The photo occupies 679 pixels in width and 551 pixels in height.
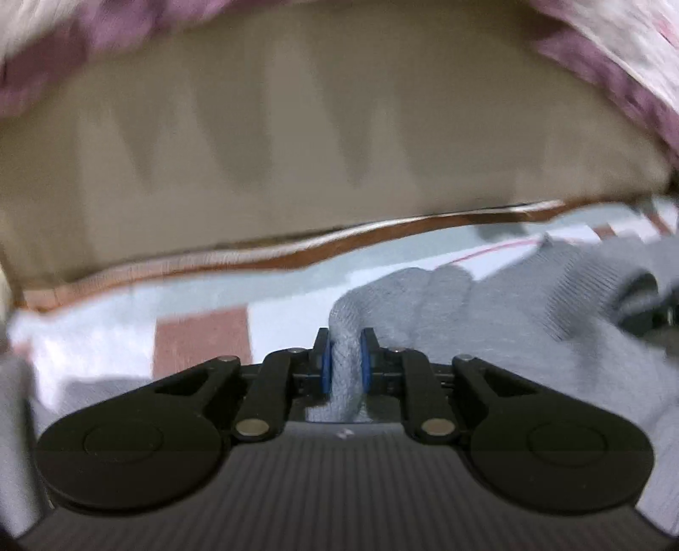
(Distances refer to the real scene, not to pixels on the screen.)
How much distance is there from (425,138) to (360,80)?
7.1 centimetres

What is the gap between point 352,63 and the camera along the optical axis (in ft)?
0.58

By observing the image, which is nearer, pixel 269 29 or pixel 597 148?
pixel 269 29

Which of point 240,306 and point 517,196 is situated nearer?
point 240,306

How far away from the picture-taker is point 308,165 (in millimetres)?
224

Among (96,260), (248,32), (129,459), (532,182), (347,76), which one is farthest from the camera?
(532,182)

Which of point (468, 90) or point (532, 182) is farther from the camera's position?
point (532, 182)

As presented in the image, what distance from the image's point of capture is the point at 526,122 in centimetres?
23.0

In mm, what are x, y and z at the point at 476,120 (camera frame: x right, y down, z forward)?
(112, -114, 223)

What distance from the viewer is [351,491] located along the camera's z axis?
0.04 m

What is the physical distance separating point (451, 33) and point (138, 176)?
249 mm

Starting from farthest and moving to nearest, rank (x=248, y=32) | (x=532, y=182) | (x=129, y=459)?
(x=532, y=182) > (x=248, y=32) > (x=129, y=459)

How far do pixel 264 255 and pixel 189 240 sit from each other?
6.6 centimetres

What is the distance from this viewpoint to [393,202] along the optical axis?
26.3cm

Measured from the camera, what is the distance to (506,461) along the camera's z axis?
0.150 ft

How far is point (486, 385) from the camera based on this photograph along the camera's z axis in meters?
0.07

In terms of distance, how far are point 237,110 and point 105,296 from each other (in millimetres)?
184

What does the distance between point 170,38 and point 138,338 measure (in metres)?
0.20

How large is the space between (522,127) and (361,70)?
159 millimetres

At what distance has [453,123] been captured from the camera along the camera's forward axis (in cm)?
22.2

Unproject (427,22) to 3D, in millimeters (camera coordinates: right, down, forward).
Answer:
(59, -161, 163)

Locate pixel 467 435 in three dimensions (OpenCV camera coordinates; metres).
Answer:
(0.028, 0.038, 0.057)

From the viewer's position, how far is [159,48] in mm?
139
